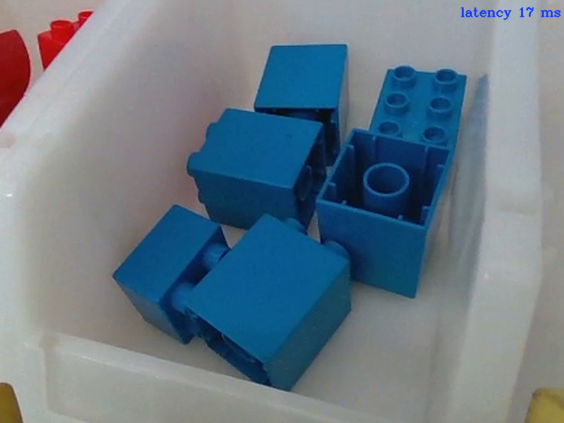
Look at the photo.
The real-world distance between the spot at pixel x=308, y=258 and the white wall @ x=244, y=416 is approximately 5.1 centimeters.
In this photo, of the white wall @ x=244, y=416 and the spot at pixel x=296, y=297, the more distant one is the spot at pixel x=296, y=297.
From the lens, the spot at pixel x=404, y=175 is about 16.1 centimeters away.
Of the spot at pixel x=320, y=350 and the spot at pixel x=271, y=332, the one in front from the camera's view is the spot at pixel x=271, y=332.
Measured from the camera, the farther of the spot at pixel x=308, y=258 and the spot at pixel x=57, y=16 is the spot at pixel x=57, y=16.
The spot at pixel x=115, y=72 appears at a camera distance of 14.6 centimeters.
